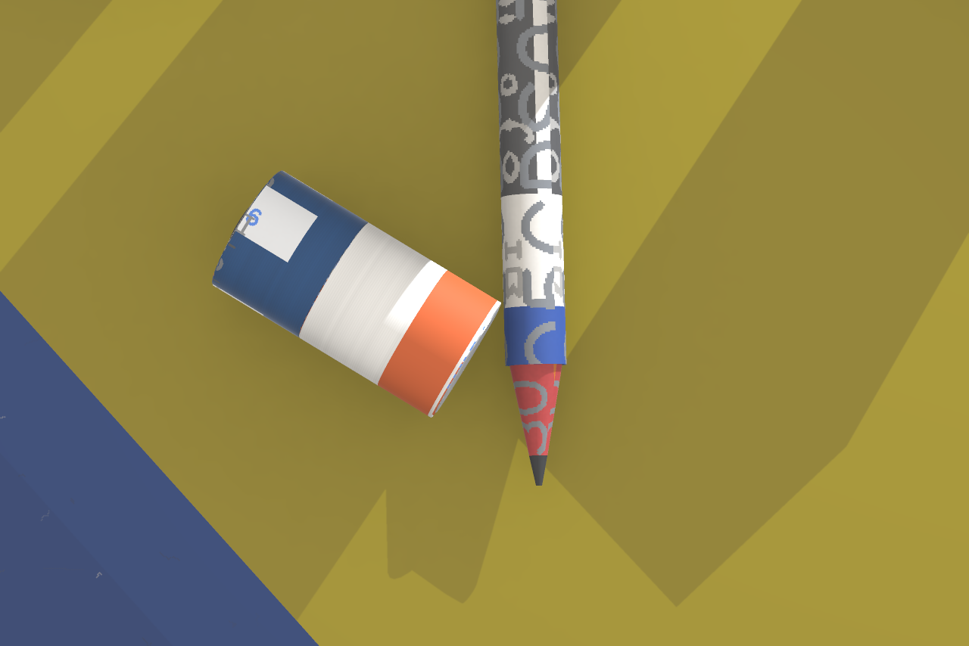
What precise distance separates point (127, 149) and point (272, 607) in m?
0.578

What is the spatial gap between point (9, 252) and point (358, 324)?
77 millimetres

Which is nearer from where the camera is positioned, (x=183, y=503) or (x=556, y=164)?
(x=556, y=164)

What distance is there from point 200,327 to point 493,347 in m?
0.058

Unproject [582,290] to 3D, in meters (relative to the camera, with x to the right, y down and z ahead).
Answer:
(0.019, -0.007, 0.461)

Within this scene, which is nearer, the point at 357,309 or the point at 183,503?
the point at 357,309

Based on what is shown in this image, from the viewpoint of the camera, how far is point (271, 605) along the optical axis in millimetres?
1017

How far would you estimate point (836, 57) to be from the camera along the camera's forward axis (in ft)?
1.521

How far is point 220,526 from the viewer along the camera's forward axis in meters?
0.458

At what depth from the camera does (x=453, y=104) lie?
0.463 meters

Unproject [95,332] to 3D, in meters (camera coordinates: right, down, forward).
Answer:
(-0.077, 0.002, 0.460)

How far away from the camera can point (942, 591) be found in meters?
0.457

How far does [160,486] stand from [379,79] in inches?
22.94

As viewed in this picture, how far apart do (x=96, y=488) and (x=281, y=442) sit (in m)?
0.578

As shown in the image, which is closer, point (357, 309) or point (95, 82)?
point (357, 309)

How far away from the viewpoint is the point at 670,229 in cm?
46.1

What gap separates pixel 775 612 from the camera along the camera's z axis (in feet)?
1.499

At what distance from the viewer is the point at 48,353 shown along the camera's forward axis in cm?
102.4

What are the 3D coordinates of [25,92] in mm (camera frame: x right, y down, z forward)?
(-92, -46, 463)

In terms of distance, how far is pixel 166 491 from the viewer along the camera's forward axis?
102.0 centimetres

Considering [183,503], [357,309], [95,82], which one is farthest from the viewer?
[183,503]

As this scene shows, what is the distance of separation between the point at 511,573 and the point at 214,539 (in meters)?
0.577

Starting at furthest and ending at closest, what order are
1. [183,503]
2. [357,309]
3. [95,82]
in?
1. [183,503]
2. [95,82]
3. [357,309]
